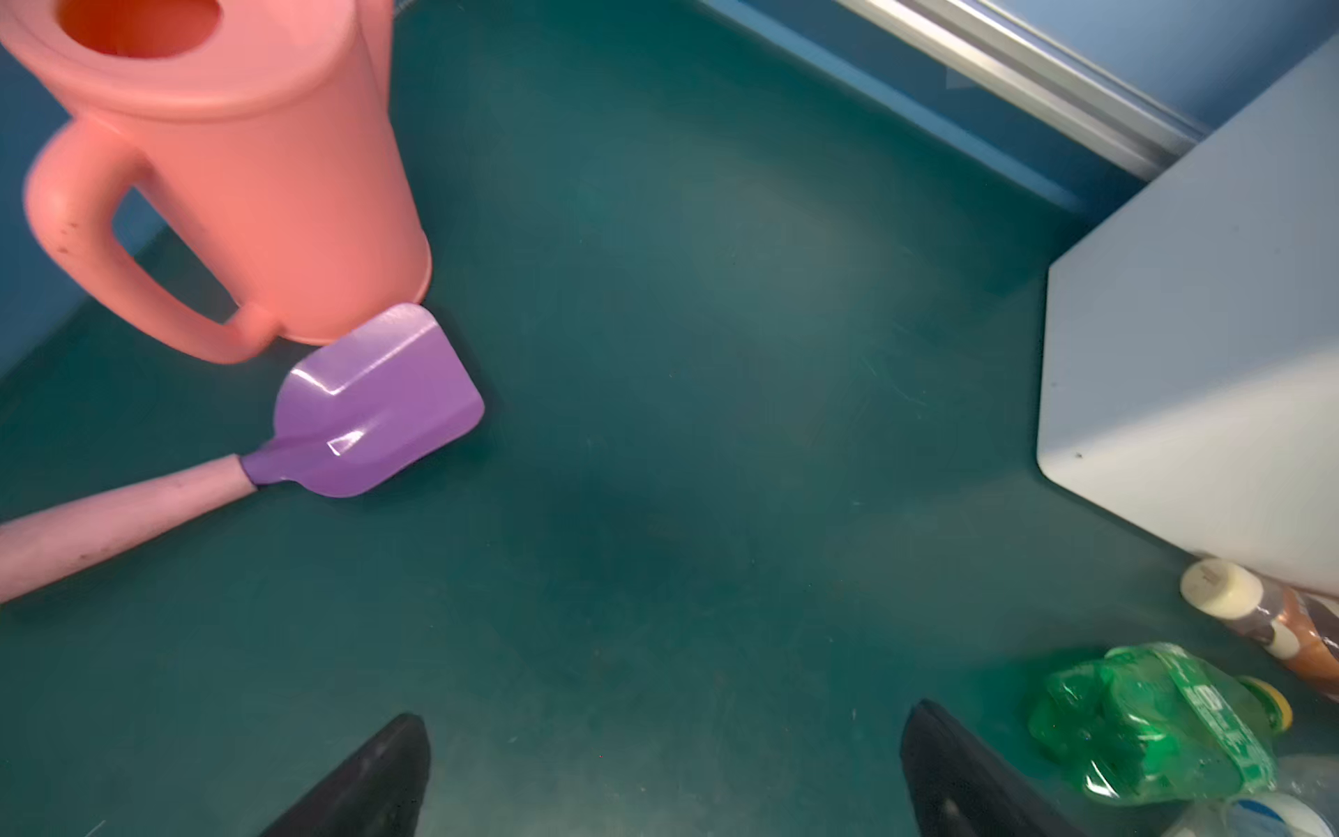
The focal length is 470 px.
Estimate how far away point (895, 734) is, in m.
0.237
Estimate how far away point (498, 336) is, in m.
0.256
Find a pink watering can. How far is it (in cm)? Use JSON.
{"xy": [225, 100], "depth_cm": 13.3}
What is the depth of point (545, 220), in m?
0.285
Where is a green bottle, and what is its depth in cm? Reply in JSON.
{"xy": [1155, 730], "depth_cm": 21.4}
